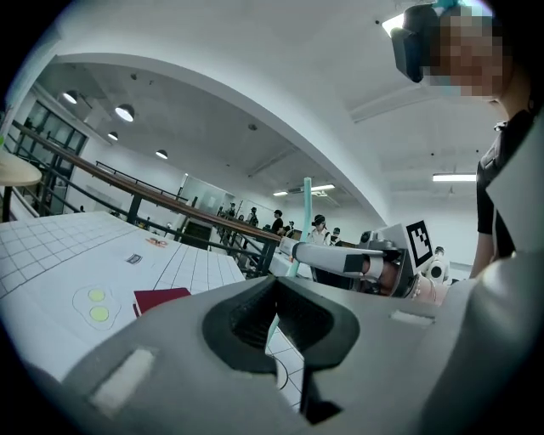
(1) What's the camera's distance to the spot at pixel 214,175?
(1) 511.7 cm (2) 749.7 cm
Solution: (1)
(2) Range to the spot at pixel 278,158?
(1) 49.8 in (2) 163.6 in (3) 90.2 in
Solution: (2)
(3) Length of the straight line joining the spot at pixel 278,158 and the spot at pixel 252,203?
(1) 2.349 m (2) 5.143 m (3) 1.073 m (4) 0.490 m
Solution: (1)
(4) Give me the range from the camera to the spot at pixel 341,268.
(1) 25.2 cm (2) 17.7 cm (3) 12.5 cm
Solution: (3)
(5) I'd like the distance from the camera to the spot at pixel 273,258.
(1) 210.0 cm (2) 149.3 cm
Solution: (2)
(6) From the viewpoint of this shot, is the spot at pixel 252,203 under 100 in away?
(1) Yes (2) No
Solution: (2)
